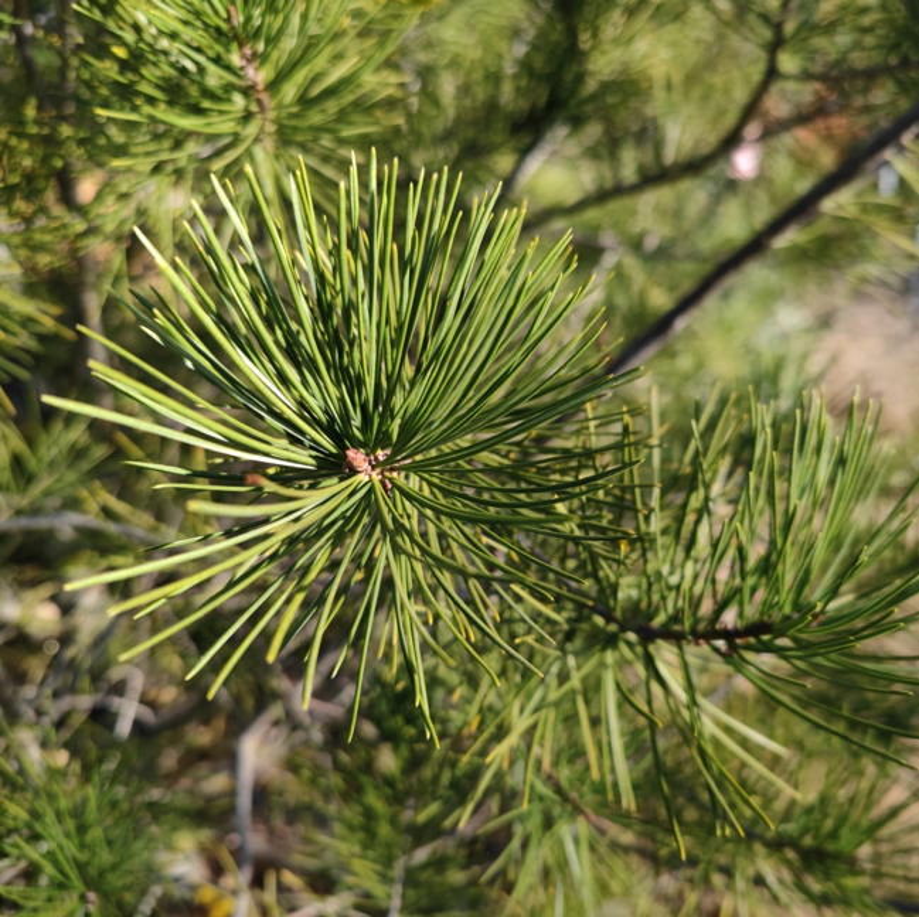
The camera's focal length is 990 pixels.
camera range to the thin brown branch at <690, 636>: 302 millimetres.
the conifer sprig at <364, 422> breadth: 142 millimetres.
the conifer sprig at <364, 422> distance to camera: 263 millimetres.
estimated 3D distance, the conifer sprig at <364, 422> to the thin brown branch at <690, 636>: 121 millimetres.
